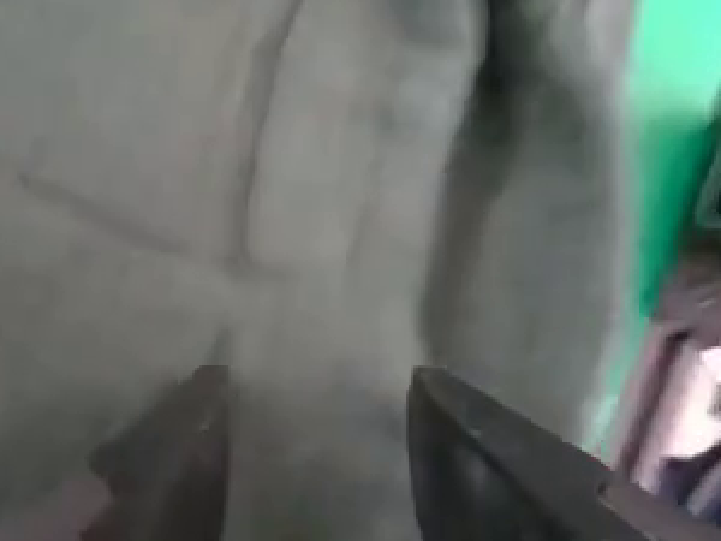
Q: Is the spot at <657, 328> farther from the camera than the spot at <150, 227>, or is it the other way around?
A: spot at <657, 328>
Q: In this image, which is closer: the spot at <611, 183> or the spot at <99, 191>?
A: spot at <99, 191>
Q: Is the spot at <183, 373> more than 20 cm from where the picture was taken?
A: Nope
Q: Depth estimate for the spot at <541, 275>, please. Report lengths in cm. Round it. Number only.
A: 15
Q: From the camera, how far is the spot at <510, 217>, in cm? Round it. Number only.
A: 15
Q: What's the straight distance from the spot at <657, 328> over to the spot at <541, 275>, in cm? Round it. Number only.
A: 8
